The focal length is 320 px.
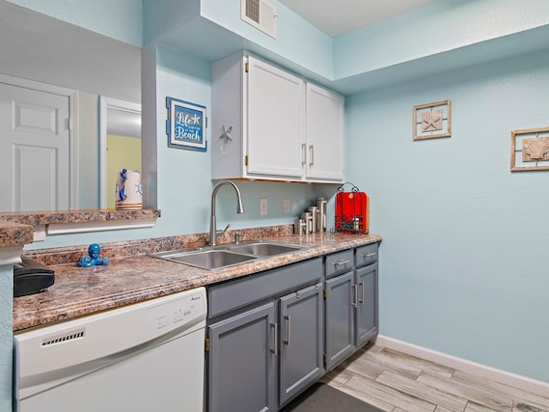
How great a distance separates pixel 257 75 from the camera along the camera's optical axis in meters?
1.96

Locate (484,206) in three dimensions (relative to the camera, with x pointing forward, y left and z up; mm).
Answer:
(2128, -1406, -6)

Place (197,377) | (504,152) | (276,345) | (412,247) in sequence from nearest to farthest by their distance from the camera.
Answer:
(197,377) → (276,345) → (504,152) → (412,247)

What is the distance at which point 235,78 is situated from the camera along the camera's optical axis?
193 cm

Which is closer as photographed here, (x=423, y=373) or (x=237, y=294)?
(x=237, y=294)

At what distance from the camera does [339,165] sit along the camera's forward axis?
2.70 m

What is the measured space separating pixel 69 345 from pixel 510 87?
2631 mm

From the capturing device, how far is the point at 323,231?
2.85 m

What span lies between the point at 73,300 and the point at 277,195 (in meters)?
1.78

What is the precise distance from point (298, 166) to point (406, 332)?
1.53 m

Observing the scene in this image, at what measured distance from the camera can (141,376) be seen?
3.53ft

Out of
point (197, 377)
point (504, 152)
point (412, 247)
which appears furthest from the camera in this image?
point (412, 247)

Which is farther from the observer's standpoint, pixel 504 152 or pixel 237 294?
pixel 504 152

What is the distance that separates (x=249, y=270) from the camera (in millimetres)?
1436

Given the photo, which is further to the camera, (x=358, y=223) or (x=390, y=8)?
(x=358, y=223)

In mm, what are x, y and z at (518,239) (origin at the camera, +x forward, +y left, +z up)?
(2017, -1548, -214)

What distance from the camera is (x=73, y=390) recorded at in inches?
36.5

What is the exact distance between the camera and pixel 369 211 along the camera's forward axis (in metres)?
2.66

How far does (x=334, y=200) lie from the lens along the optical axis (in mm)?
2853

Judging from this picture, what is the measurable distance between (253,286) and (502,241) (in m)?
1.69

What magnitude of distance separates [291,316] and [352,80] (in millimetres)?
1783

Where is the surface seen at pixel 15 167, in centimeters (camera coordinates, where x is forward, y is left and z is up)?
(256, 202, 30)

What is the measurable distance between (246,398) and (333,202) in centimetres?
179
